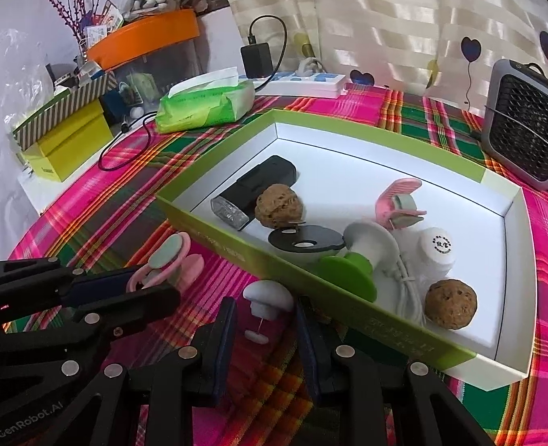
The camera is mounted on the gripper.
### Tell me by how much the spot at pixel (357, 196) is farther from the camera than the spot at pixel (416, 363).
5 inches.

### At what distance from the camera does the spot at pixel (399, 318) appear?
3 inches.

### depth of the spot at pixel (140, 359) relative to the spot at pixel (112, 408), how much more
3 inches.

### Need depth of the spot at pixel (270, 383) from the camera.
4 inches.

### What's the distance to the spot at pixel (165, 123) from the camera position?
12 inches.

